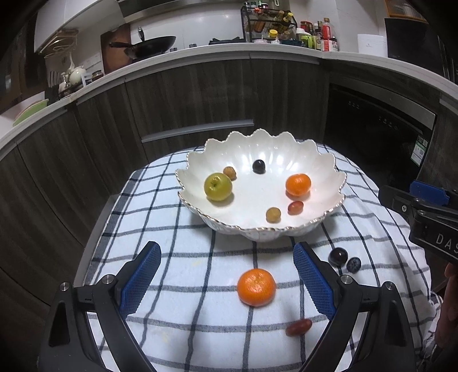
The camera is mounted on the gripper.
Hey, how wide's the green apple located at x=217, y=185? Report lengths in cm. 4.6 centimeters
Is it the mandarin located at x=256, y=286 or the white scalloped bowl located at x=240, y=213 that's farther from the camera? the white scalloped bowl
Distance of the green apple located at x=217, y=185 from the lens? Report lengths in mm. 285 millimeters
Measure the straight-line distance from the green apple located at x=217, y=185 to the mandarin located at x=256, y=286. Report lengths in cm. 17.0 centimeters
